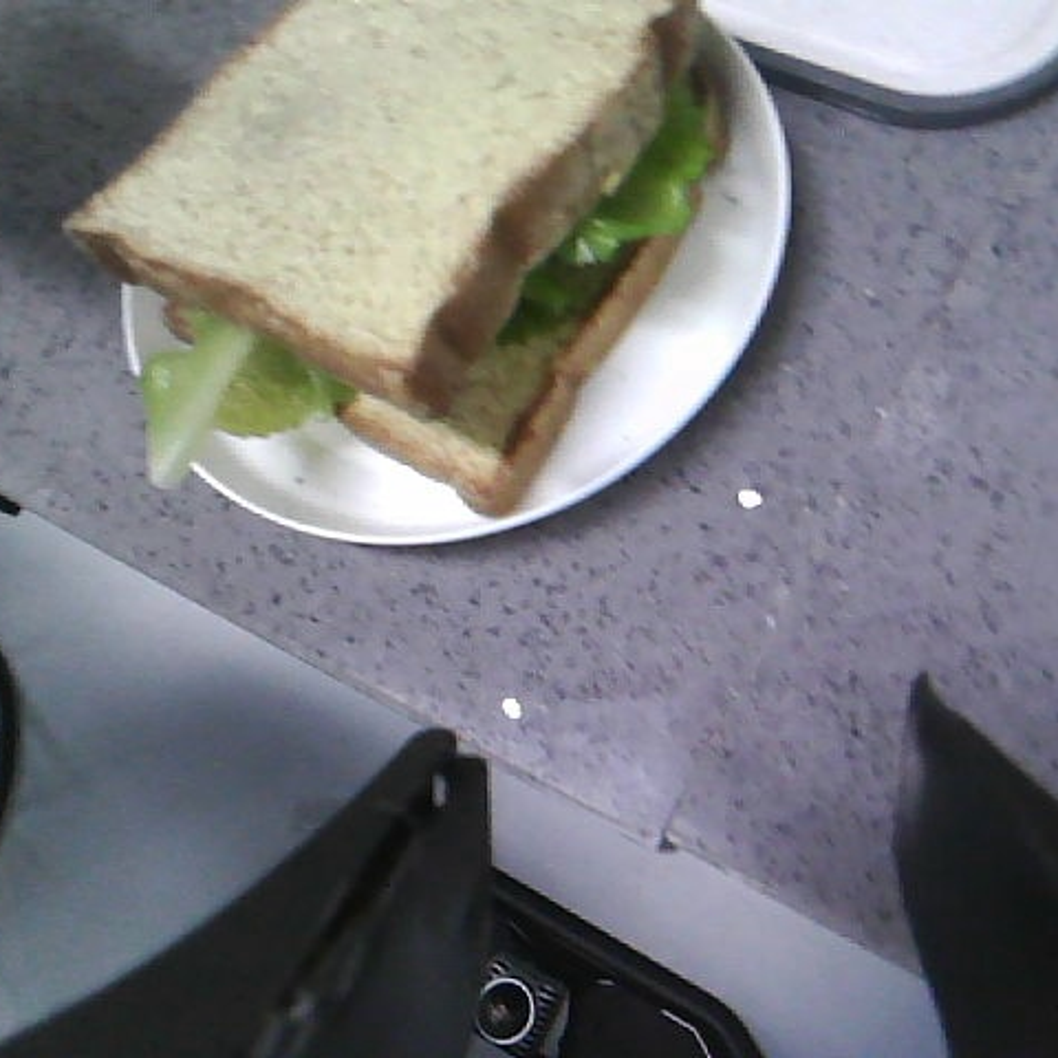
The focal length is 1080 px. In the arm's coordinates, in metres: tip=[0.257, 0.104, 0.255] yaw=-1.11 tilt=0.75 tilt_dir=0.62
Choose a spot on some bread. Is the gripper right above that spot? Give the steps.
Bread: at (278, 192)
Going straight down, the gripper lands at: (785, 874)
Error right in the picture ≈ -0.102 m
Error up in the picture ≈ 0.145 m
Picture right, in the arm's axes = (cos(yaw), sin(yaw)) = (cos(-1.11), sin(-1.11)) = (0.445, -0.896)
Picture up, in the arm's axes = (-sin(yaw), cos(yaw)) = (0.896, 0.445)
Move = error right × picture right + error up × picture up = -0.102 × (0.445, -0.896) + 0.145 × (0.896, 0.445) = (0.085, 0.156) m
Goal = tip + move = (0.257, 0.104) + (0.085, 0.156) = (0.342, 0.260) m
Distance to move = √(0.085² + 0.156²) = 0.178 m
Lined up (within 0.02 m)? 0.178 ≥ 0.02, so no
